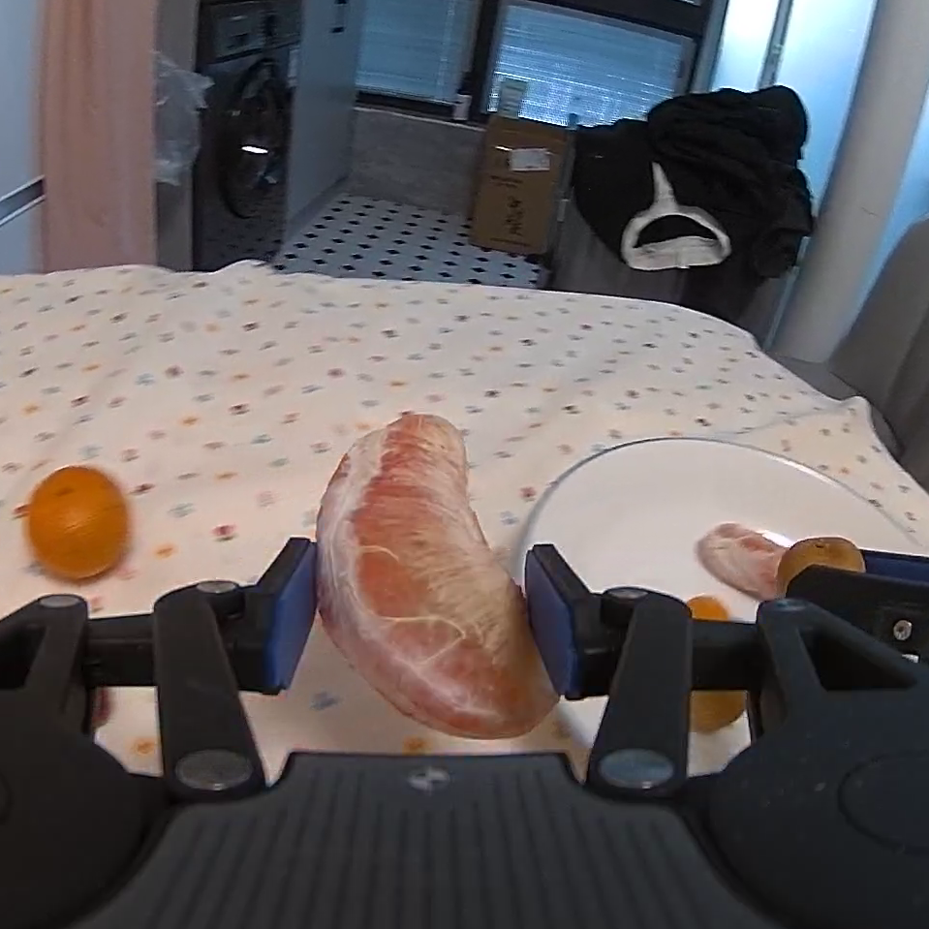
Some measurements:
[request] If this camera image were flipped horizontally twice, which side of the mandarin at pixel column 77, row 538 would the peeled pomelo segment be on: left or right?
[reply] right
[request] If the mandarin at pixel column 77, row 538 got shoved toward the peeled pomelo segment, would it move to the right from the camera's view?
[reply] yes
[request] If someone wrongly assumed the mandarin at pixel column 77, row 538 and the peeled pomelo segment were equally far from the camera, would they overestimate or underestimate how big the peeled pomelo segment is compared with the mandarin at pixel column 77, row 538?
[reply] overestimate
